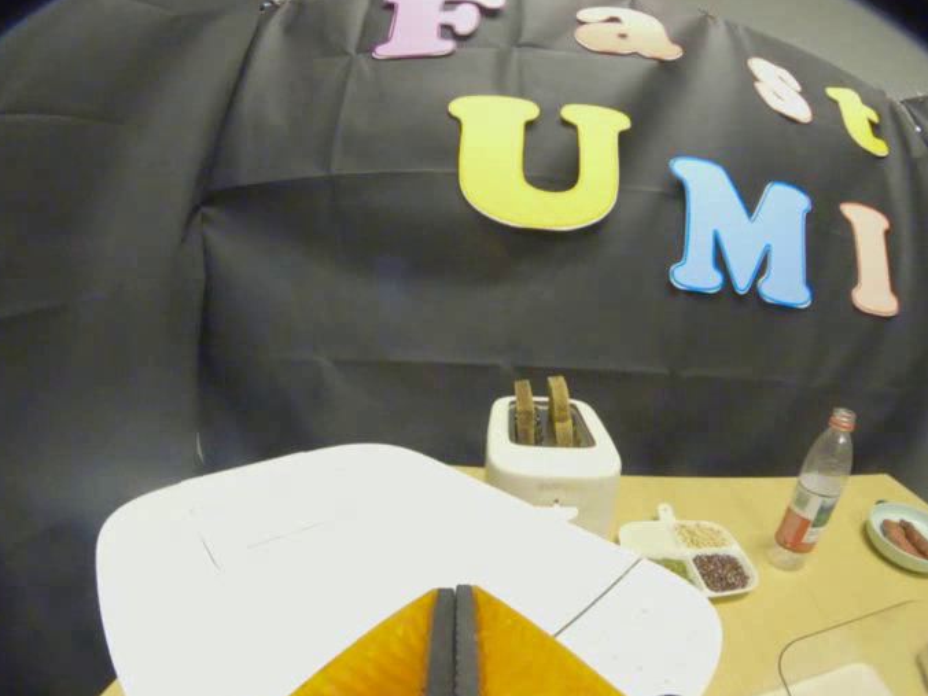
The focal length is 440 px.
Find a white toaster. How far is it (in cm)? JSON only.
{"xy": [558, 477], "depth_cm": 39.9}
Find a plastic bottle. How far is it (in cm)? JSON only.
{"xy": [802, 531], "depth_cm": 39.2}
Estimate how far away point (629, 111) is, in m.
0.61
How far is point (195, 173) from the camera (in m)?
0.70
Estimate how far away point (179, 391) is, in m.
0.79
